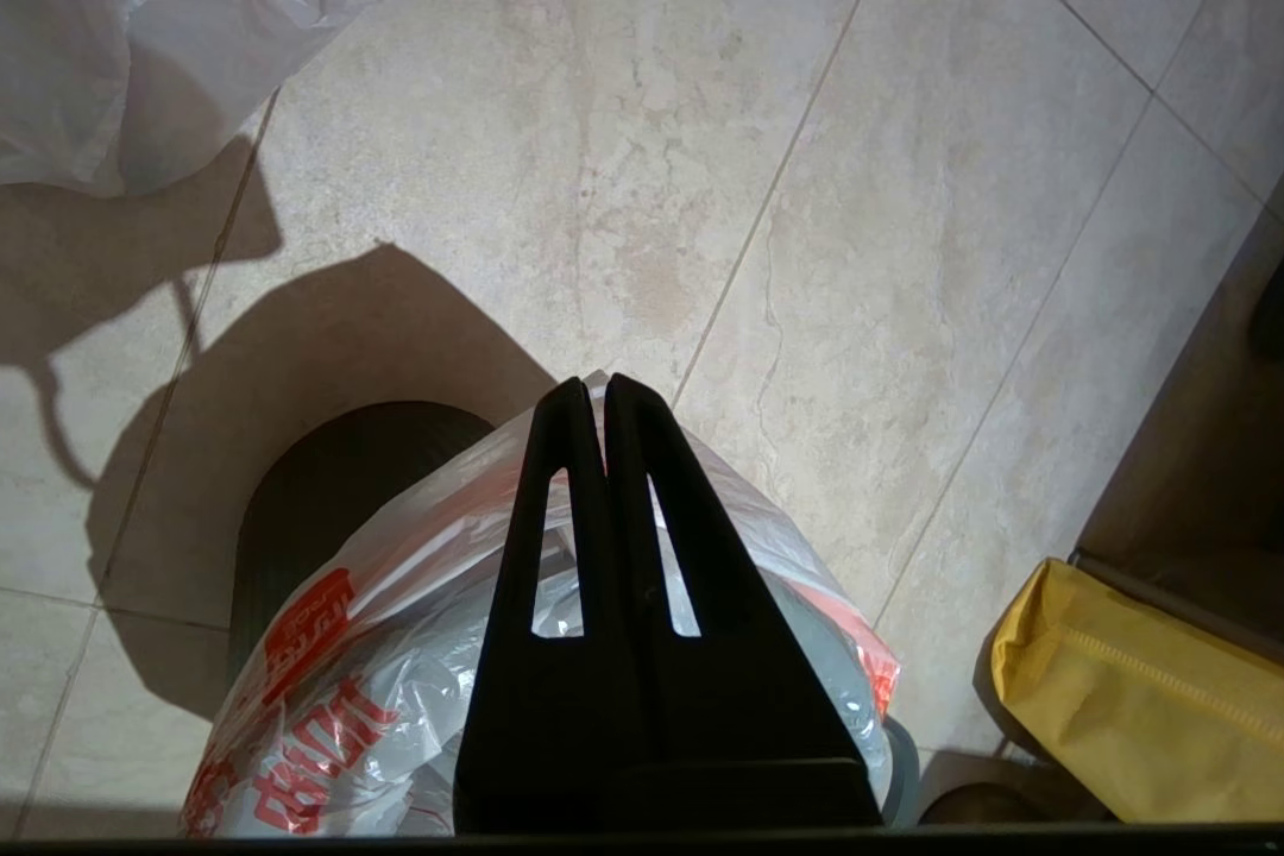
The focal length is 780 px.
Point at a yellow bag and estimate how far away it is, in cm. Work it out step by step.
Position in the image: (1153, 705)
Edges: (1104, 804), (1189, 626)
Span in the image = sqrt((1189 - 1104)^2 + (804 - 626)^2) = 197 px
True span ≈ 16.9 cm
Depth = focal length * true span / span in the image = 780 * 16.9 / 197 = 66.9 cm
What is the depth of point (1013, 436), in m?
0.667
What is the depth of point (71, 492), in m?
0.417
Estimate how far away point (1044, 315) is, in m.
0.637
